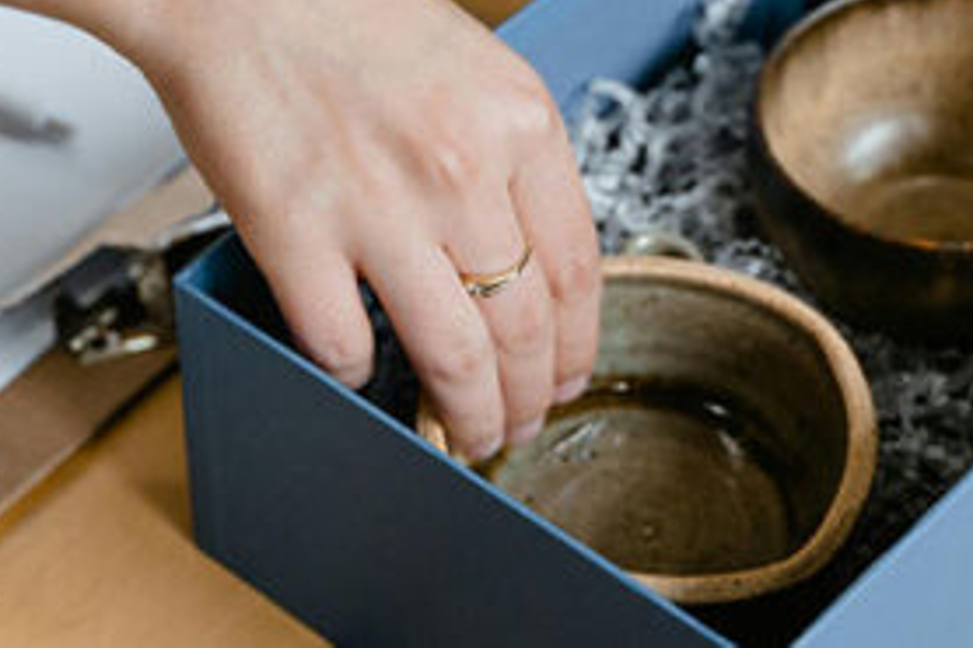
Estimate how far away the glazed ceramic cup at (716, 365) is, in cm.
70.1
